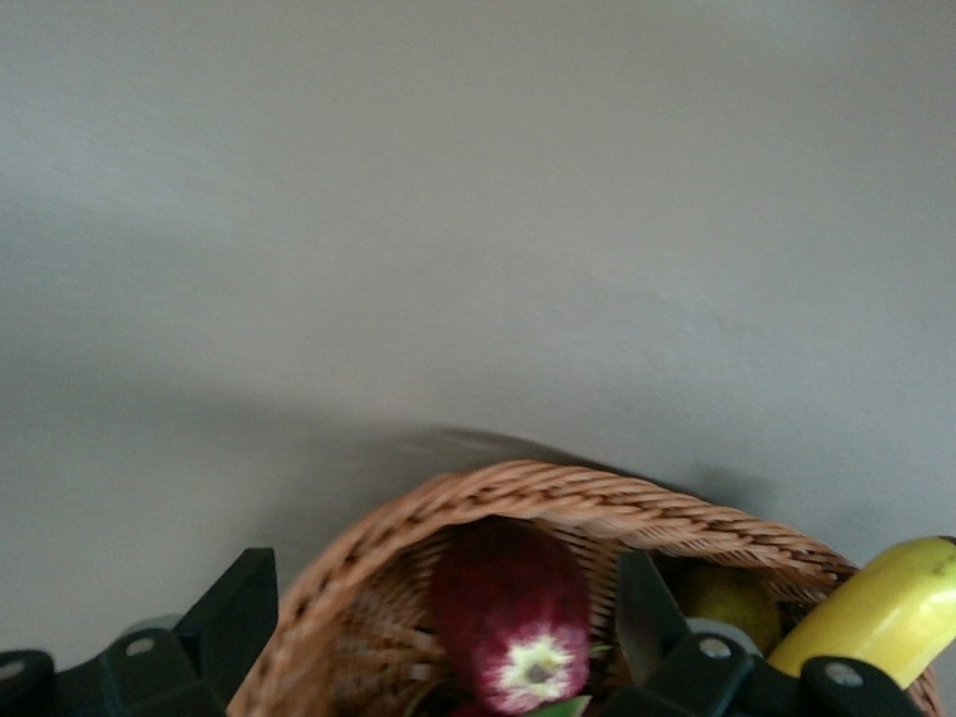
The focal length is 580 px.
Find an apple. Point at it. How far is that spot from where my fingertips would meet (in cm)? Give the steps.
Where the fingertips would meet: at (446, 583), depth ~ 16.4 cm
Apple: at (511, 616), depth ~ 22.7 cm
Forward = object depth - fingertip depth = 22.7 - 16.4 = 6.3 cm
Right of the fingertips ~ 2.2 cm
Down from the fingertips ~ 3.7 cm
Total distance = sqrt(forward**2 + right**2 + down**2) = sqrt(6.3**2 + 2.2**2 + 3.7**2) = 7.6 cm
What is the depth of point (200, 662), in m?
0.112
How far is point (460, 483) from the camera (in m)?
0.229
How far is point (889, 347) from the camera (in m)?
0.328
